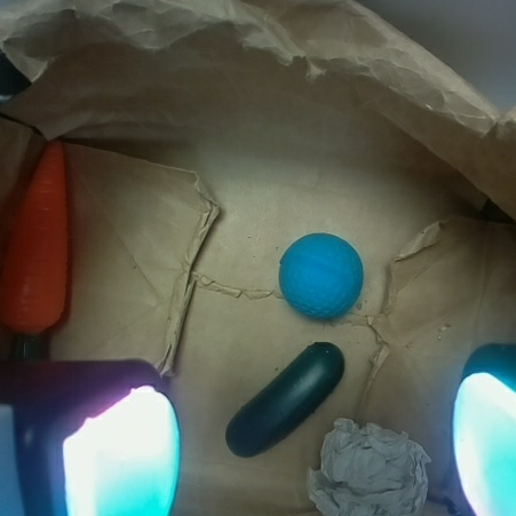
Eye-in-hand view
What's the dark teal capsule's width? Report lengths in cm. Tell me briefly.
My estimate is 2.5 cm.

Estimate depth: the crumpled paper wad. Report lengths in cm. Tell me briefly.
15.6 cm or so.

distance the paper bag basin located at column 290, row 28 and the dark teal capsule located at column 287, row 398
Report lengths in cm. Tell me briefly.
I get 15.9 cm.

